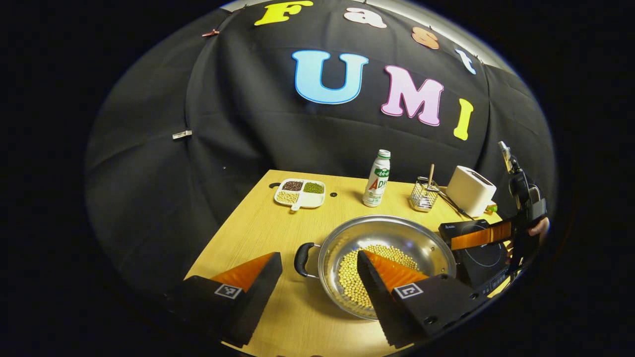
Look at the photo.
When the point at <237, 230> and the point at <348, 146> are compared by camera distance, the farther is the point at <348, 146>.
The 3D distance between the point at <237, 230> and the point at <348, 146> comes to fifty-nine centimetres.
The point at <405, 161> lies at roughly seventy-one centimetres from the camera.
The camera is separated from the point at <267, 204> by forty-seven centimetres.
